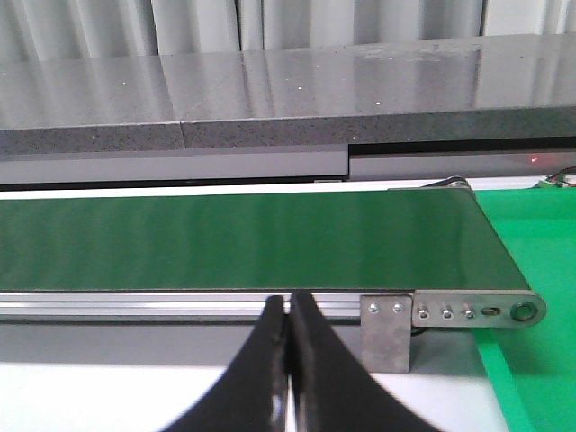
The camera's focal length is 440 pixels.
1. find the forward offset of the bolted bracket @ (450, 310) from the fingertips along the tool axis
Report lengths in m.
about 0.148 m
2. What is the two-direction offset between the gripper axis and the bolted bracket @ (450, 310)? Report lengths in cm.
right 10.2 cm, down 9.3 cm
